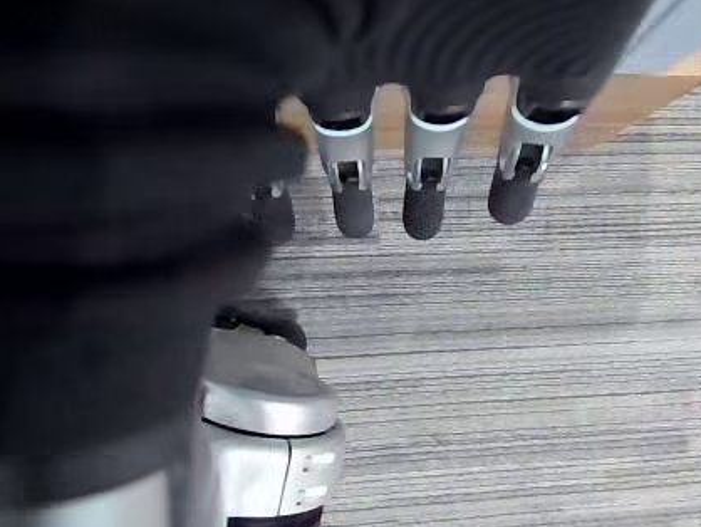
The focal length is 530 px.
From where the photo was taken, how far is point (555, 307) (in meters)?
0.616

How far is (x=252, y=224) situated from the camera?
103 mm

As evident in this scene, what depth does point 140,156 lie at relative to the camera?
0.077m

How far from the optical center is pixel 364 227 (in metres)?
0.234

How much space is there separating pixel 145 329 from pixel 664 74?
49.6 centimetres

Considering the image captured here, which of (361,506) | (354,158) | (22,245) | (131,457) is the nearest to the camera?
(22,245)

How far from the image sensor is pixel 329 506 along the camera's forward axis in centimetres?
56.7

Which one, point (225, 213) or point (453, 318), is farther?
point (453, 318)

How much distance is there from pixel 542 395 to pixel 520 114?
0.531 m

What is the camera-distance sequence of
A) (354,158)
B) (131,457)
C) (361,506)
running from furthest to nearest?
(361,506) → (354,158) → (131,457)

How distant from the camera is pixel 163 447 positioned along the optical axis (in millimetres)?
103

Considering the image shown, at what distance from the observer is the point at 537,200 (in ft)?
2.041

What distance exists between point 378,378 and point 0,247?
52.9cm

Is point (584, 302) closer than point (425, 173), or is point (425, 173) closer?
point (425, 173)

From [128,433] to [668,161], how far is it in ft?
2.333

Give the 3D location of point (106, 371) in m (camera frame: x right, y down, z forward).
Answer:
(-0.041, 0.018, 0.088)

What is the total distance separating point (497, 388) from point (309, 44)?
57.4 cm

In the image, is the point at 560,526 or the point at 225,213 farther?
the point at 560,526

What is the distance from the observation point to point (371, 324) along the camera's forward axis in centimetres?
58.5

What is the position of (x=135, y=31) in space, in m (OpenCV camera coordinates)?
(-0.028, -0.030, 0.071)

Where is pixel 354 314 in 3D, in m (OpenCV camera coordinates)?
(0.004, 0.057, 0.582)

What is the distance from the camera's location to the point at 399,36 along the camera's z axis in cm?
8.8
